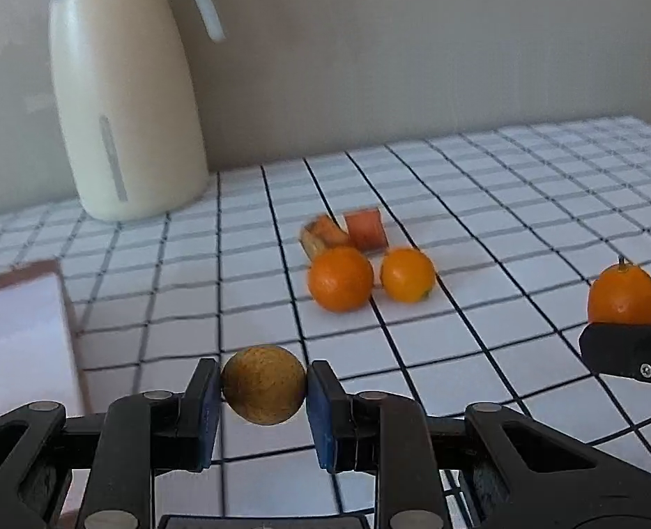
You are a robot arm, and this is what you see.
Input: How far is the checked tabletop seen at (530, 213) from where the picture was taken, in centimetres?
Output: approx. 41.0 centimetres
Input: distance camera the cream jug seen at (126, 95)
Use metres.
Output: approx. 0.410 metres
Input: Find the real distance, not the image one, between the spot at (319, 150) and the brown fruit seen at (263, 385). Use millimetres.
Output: approx. 479 millimetres
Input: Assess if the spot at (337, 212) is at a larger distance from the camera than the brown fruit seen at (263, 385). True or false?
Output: true
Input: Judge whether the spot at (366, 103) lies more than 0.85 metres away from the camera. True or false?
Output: false
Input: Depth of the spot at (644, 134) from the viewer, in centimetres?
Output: approx. 56.5 centimetres
